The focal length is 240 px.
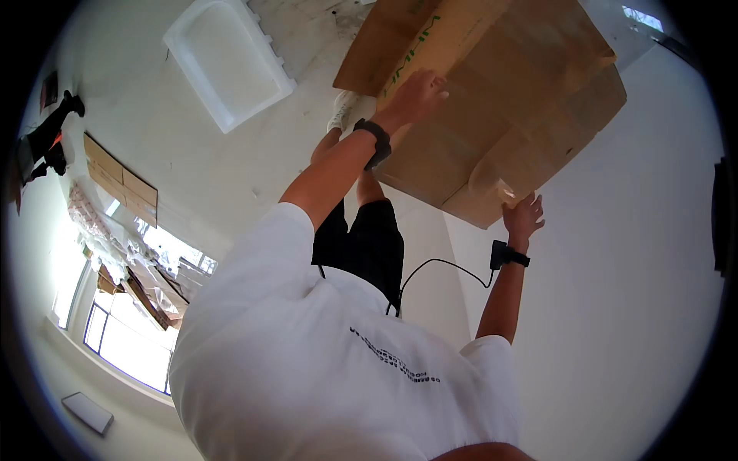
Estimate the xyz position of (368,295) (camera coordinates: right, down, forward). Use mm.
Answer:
(-7, 170, 503)

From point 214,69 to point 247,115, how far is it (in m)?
0.320

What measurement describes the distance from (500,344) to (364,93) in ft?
3.243

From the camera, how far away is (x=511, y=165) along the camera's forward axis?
22.80 inches

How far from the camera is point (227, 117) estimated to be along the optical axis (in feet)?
3.058

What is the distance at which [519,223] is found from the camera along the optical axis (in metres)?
0.471

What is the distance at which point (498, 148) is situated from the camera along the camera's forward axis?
1.759ft

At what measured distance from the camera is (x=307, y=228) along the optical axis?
291mm

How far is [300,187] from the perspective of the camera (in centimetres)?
33.3

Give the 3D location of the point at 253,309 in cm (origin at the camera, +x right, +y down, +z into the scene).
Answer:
(-9.8, 7.7, 17.0)

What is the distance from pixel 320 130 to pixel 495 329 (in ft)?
3.504

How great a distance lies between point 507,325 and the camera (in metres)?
0.380

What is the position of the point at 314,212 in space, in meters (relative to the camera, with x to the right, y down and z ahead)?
(-0.084, -0.008, 0.347)

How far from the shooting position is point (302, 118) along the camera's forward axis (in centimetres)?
105.5

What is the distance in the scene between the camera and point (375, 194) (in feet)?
2.911
